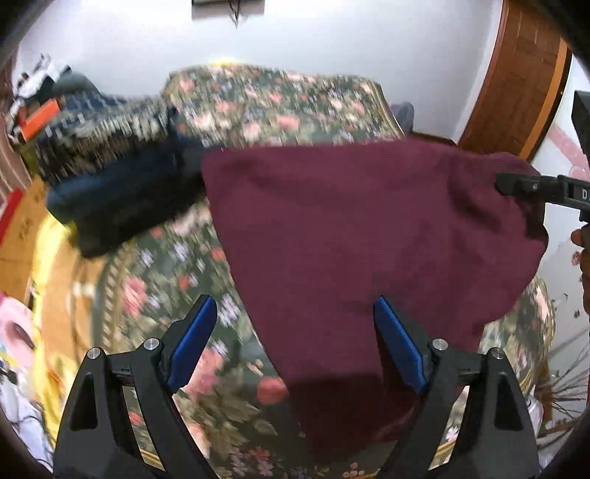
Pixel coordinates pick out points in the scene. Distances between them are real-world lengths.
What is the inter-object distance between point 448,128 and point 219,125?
2083mm

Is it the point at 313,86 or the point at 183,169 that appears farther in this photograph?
the point at 313,86

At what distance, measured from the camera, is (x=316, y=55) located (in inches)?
39.90

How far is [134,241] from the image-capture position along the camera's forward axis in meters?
0.279

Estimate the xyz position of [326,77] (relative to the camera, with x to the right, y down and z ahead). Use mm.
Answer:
(101, -512, 589)

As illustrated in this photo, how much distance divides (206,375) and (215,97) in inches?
21.92

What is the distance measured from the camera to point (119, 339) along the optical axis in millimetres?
190

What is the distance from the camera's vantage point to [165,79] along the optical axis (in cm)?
91.3

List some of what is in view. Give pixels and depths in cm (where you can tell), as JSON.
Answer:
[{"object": "maroon garment", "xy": [368, 235]}, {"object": "bed", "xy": [280, 103], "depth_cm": 50.8}]

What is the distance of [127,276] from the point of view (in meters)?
0.237

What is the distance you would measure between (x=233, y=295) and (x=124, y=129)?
21.7 cm

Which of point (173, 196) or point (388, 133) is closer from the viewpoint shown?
point (173, 196)

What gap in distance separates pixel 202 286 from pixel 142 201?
16.2 cm

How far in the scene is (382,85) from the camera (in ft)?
3.992

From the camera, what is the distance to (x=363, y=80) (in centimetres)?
63.7

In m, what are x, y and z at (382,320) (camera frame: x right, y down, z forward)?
(0.041, 0.039, 0.097)

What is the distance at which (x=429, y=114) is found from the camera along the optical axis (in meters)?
1.431

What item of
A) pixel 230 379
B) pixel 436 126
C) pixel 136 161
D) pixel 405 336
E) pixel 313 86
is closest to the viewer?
pixel 405 336
